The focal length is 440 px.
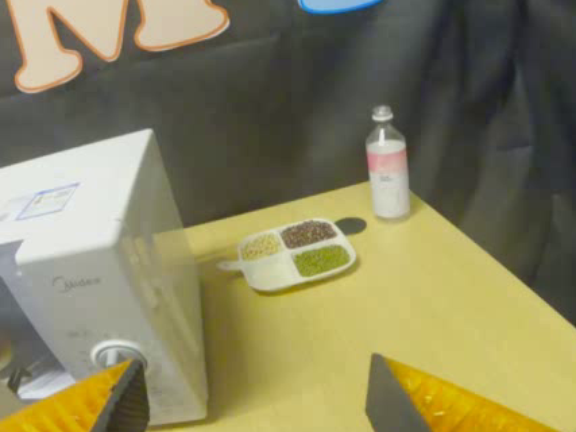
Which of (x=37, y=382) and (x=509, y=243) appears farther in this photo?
(x=509, y=243)

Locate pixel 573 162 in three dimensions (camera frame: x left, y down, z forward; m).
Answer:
(-0.569, -0.107, 0.701)

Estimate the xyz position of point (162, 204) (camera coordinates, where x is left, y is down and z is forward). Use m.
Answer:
(0.134, -0.013, 0.444)

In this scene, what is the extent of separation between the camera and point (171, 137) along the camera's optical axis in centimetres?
67.1

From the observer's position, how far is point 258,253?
62.6 cm

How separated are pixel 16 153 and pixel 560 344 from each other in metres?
0.851

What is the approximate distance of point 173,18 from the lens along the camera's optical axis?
1.878ft

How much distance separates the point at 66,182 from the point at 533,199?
863 millimetres

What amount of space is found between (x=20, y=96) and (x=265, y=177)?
457 mm

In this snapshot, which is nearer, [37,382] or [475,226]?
[37,382]

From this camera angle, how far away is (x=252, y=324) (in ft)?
1.648

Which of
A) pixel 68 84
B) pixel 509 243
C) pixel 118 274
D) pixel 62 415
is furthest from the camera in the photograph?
pixel 509 243

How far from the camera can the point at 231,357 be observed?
1.498ft

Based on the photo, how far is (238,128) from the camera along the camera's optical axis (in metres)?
0.689

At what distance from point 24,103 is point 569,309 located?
3.987 ft

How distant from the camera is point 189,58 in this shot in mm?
613

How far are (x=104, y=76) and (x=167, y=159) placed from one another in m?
0.192

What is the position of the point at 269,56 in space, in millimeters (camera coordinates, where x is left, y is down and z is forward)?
(27, -289, 638)

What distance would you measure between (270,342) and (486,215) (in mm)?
618

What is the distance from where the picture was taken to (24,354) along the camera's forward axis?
0.410m

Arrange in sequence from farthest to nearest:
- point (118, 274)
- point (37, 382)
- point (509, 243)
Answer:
1. point (509, 243)
2. point (37, 382)
3. point (118, 274)

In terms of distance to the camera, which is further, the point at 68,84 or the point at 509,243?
the point at 509,243

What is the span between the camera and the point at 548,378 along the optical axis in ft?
1.087
